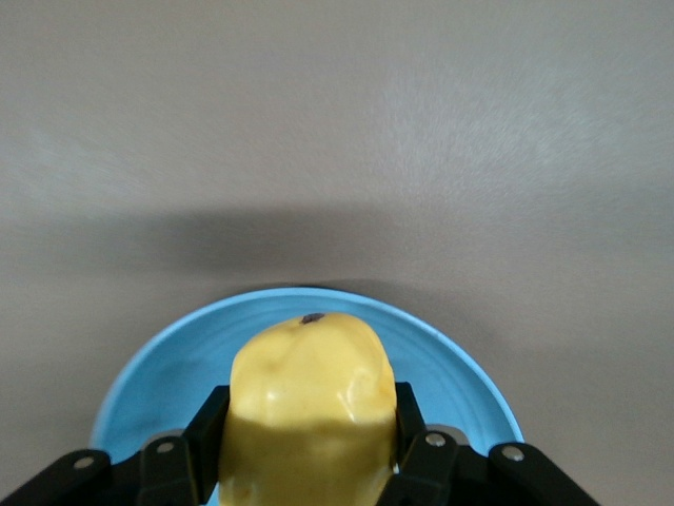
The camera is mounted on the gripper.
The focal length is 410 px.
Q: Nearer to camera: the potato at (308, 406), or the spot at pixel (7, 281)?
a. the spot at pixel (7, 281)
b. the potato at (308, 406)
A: b. the potato at (308, 406)
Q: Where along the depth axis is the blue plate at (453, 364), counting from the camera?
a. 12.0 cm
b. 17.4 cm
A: b. 17.4 cm
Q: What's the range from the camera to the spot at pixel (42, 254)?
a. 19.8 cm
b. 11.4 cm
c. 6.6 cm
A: a. 19.8 cm
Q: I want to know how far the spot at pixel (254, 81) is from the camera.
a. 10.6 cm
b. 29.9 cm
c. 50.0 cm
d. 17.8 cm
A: d. 17.8 cm
